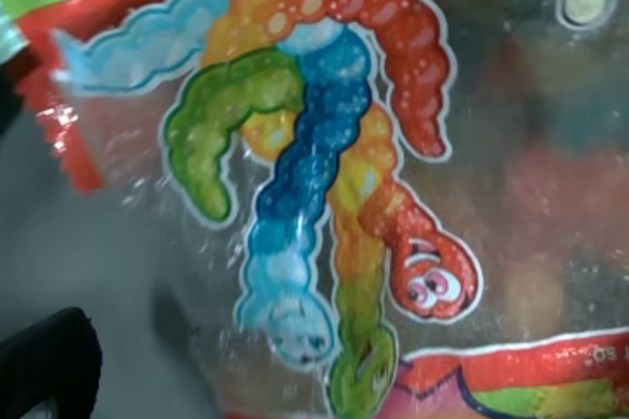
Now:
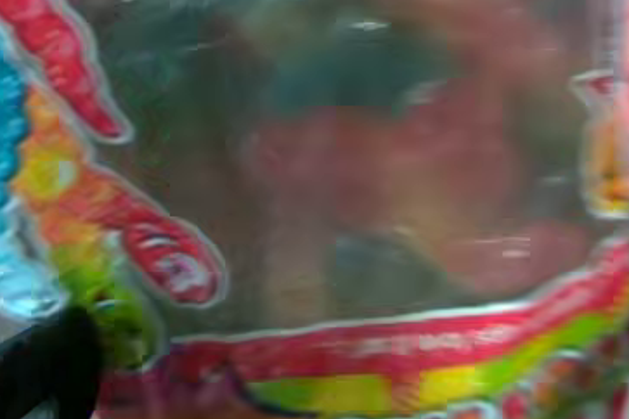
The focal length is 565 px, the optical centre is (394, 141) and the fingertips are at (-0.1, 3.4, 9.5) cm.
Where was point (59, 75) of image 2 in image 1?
[406, 99]
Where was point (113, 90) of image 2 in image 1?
[447, 117]
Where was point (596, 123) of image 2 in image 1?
out of view
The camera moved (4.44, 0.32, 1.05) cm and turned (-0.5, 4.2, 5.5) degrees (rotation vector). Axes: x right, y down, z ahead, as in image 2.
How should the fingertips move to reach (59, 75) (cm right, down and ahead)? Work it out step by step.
In image 1: (406, 99)
Lens distortion: small
With the camera's turn undone = (406, 99) rotated by (0.5, -4.2, -5.5) degrees = (360, 95)
Shift in x = 360 - 59 = 301 px
Pixels from centre = 360 - 394 = -34 px
Depth = (focal length * move right - pixels from centre * move ahead) / shift = (565 * 4.44 - (-34) * 1.05) / 301 = (2508.6 - (-35.7)) / 301 = 2544.3 / 301 = 8.5 cm
Right of the camera = (x - centre x) * depth / focal length = (59 - 394) * 8.5 / 565 = -5.0 cm
Down from the camera = (y - centre y) * depth / focal length = (75 - 141) * 8.5 / 565 = -1.0 cm
From the fingertips = (right, down, depth) - fingertips = (-5.0, -1.0, 8.5) - (-0.1, 3.4, 9.5) = (-4.9, -4.4, -1.0) cm
Between the fingers? no
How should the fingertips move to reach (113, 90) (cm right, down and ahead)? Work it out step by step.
In image 1: (447, 117)
Lens distortion: small
With the camera's turn undone = (447, 117) rotated by (0.5, -4.2, -5.5) degrees = (403, 109)
Shift in x = 403 - 113 = 290 px
Pixels from centre = 403 - 394 = 9 px
Depth = (focal length * move right - pixels from centre * move ahead) / shift = (565 * 4.44 - 9 * 1.05) / 290 = (2508.6 - 9.45) / 290 = 2499.15 / 290 = 8.6 cm
Right of the camera = (x - centre x) * depth / focal length = (113 - 394) * 8.6 / 565 = -4.3 cm
Down from the camera = (y - centre y) * depth / focal length = (90 - 141) * 8.6 / 565 = -0.8 cm
From the fingertips = (right, down, depth) - fingertips = (-4.3, -0.8, 8.6) - (-0.1, 3.4, 9.5) = (-4.2, -4.2, -0.9) cm
Between the fingers? no
